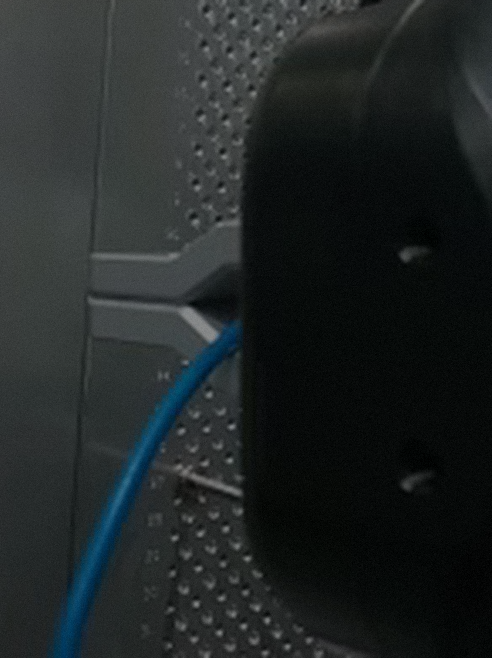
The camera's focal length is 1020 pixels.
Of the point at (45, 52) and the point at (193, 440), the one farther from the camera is the point at (193, 440).
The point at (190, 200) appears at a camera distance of 57.8cm.
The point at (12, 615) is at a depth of 52.2cm.
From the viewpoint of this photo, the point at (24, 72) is 49.2cm away.
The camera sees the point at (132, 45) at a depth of 53.8cm.
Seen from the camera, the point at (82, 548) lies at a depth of 55.0cm.
